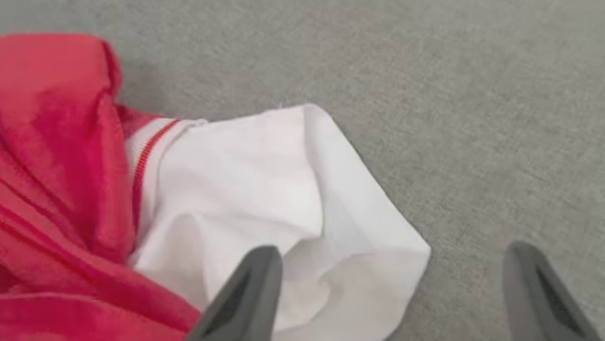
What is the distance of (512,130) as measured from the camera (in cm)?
22.2

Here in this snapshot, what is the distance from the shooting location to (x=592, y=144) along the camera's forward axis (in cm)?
21.4

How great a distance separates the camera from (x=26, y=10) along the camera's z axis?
298mm

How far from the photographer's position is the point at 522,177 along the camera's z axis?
209 millimetres

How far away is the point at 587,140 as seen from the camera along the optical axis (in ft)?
0.708

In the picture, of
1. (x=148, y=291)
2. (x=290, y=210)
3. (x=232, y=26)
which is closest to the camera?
(x=148, y=291)

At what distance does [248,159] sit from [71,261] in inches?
2.49

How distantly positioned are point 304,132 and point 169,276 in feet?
0.220

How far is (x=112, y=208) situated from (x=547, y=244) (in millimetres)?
151

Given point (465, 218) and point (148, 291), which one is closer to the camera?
point (148, 291)

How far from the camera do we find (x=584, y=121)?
0.222 m

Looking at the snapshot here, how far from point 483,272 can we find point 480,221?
0.067 ft

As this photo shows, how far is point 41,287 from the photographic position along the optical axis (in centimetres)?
16.8

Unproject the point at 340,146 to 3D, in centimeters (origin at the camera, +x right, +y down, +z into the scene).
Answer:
(1.4, -0.9, 20.4)

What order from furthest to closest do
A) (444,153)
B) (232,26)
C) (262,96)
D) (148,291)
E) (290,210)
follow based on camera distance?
(232,26) → (262,96) → (444,153) → (290,210) → (148,291)

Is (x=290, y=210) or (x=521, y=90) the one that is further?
(x=521, y=90)

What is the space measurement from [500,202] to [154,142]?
13.0cm

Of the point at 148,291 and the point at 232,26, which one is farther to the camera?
the point at 232,26

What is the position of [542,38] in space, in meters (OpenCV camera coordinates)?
(0.115, -0.064, 0.252)

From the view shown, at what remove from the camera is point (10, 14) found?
0.297 metres

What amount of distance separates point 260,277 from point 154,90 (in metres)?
0.171

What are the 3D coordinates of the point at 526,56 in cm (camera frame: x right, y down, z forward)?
(10.5, -5.4, 24.6)

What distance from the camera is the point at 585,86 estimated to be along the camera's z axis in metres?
0.233
